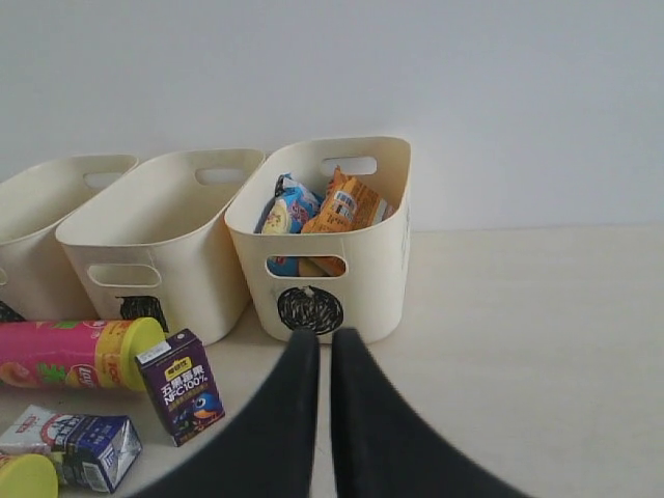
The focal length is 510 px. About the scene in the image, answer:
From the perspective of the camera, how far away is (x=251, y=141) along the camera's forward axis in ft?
2.246

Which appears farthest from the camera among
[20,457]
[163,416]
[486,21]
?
[486,21]

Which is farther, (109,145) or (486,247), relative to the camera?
(109,145)

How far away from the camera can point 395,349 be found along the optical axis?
0.516 meters

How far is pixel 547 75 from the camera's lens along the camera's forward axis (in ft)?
1.888

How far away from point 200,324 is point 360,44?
361 mm

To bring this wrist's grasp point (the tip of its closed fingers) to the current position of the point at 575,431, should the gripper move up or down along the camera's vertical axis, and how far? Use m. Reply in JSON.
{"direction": "down", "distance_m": 0.130}

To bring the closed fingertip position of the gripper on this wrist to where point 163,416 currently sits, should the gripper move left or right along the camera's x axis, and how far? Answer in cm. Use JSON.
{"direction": "left", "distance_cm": 14.2}

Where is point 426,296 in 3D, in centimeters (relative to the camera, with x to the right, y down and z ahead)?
(11.1, 8.0, 58.5)

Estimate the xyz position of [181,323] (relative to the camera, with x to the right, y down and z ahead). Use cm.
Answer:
(-15.4, 10.0, 53.0)

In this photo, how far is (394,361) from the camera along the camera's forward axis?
19.77 inches

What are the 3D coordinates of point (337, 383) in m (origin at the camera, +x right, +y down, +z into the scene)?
(0.001, 0.028, 0.093)

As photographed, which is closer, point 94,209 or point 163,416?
point 163,416

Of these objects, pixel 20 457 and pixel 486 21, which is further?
pixel 486 21

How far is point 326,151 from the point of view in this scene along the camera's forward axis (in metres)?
0.659

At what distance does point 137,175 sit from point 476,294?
44.5 cm

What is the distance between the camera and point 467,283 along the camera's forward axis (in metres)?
0.596

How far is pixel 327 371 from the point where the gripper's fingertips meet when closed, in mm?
15

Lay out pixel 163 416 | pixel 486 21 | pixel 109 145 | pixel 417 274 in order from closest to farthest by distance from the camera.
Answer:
pixel 163 416, pixel 486 21, pixel 417 274, pixel 109 145

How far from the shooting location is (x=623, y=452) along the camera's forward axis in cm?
38.6

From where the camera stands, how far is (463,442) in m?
0.413

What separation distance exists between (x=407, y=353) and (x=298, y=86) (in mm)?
344

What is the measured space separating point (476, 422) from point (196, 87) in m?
0.506

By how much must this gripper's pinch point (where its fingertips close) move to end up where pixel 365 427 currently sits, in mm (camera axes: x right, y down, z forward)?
(6, -2, -44)

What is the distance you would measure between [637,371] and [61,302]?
0.583 meters

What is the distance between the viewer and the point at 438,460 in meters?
0.068

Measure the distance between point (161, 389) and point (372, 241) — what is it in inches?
8.57
